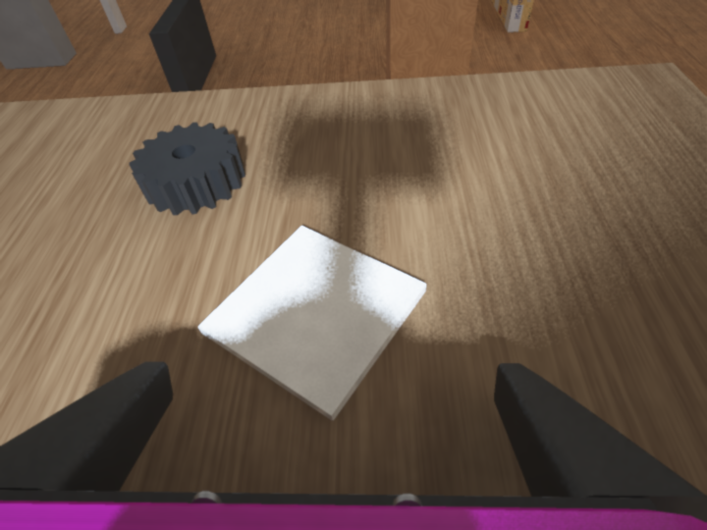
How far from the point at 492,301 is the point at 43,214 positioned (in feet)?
0.675

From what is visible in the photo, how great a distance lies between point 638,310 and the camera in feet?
0.513

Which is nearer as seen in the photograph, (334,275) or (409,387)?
(409,387)

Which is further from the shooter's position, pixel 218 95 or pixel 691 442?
pixel 218 95

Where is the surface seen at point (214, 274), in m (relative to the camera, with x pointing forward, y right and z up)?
(0.180, -0.056, -0.004)

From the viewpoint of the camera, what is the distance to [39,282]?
18.3 centimetres

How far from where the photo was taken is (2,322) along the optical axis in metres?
0.171

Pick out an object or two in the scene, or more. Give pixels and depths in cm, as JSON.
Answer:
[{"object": "tile", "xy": [314, 318], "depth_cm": 15.8}, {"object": "gear", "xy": [190, 174], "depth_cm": 19.5}]

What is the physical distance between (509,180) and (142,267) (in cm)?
16.5

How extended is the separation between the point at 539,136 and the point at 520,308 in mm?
109

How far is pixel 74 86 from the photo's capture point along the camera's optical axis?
1.934 meters

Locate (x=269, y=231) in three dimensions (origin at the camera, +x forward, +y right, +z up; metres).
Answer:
(0.194, -0.036, 0.015)

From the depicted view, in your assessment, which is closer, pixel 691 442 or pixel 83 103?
pixel 691 442

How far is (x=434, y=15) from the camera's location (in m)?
1.347

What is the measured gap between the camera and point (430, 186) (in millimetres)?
206

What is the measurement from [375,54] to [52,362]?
2038 millimetres

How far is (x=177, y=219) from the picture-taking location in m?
0.203

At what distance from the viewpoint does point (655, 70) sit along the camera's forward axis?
26.0 cm
